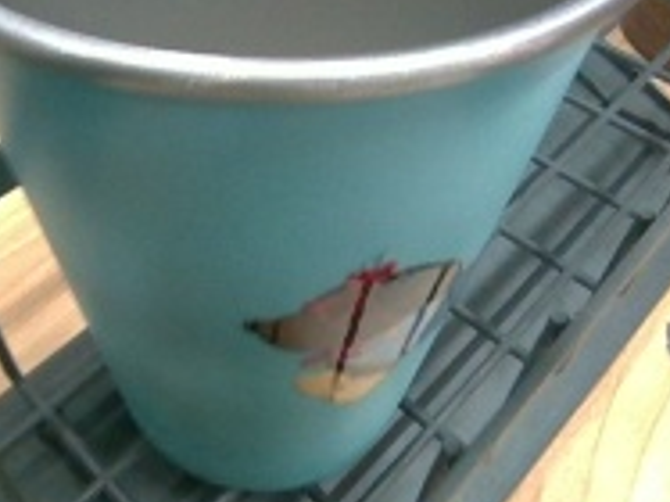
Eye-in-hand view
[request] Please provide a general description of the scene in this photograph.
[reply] A teal cup with a silver-coloured rim and a small colourful picture on its side stands on a dark wire grid structure. Light wood-grained surfaces are visible on either side of the structure.
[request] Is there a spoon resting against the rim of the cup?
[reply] No, there is no spoon against the rim.
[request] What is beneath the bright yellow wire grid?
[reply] The wire grid is dark grey, not yellow; a wood-grained surface appears to lie beneath it.
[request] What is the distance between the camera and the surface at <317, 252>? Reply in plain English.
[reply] In camera coordinates, the surface at <317, 252> has a depth of 8.2 cm.
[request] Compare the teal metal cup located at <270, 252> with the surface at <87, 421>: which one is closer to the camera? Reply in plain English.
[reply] Of the two, the teal metal cup located at <270, 252> and the surface at <87, 421>, the one nearest the camera is the teal metal cup located at <270, 252>.
